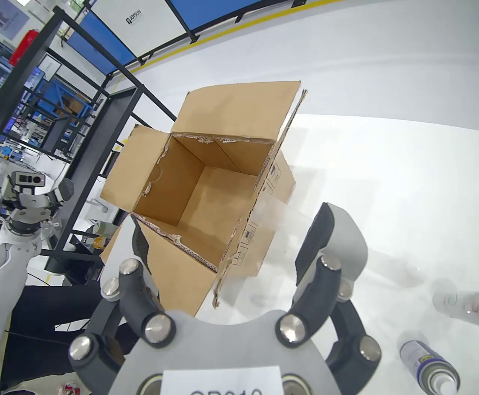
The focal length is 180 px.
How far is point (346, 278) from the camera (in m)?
0.079
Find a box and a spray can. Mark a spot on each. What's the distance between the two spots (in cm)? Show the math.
Box: pixel (193, 183), depth ≈ 57.2 cm
Spray can: pixel (416, 353), depth ≈ 22.1 cm
Offset across the image ≈ 46.4 cm
Depth offset = 57.2 - 22.1 = 35.1 cm
Distance = sqrt(offset across the image^2 + depth offset^2) = sqrt(46.4^2 + 35.1^2) = 58.2 cm
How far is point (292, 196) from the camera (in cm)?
41.7
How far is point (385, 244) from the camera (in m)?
0.305
